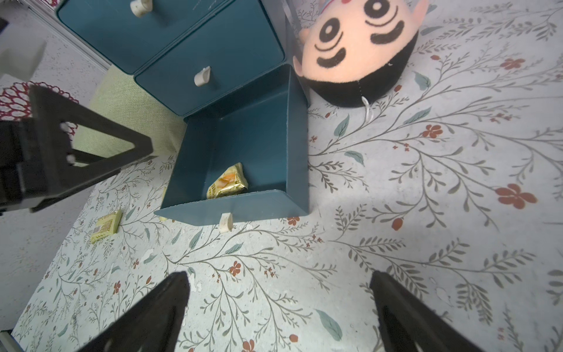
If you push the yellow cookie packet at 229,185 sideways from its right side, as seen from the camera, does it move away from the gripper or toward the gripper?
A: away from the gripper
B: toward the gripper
A: away from the gripper
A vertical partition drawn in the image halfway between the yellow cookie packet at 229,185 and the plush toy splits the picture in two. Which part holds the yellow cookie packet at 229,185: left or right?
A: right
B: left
B: left
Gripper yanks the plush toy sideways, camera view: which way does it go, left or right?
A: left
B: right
A: left
